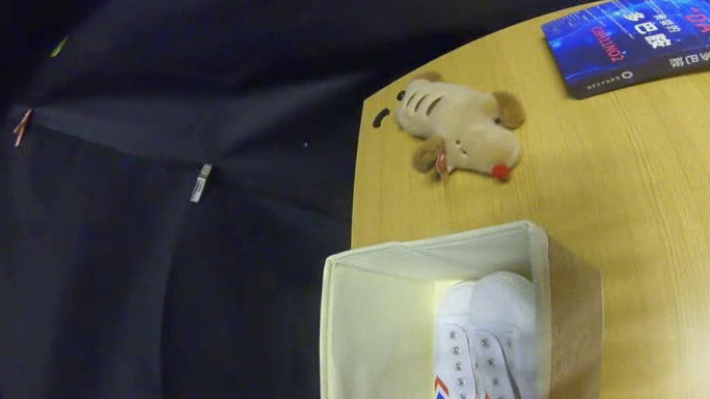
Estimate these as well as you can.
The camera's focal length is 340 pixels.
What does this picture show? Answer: A wooden table holds a plush toy, a blue book with Chinese characters and a cream bin containing white shoes, with dark fabric hanging behind.
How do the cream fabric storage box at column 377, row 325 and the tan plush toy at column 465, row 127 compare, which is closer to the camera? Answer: cream fabric storage box
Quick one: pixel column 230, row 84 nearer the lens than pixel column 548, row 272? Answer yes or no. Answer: No
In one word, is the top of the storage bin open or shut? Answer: Open
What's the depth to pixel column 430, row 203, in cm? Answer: 48.6
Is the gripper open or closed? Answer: Can't tell; no gripper is visible
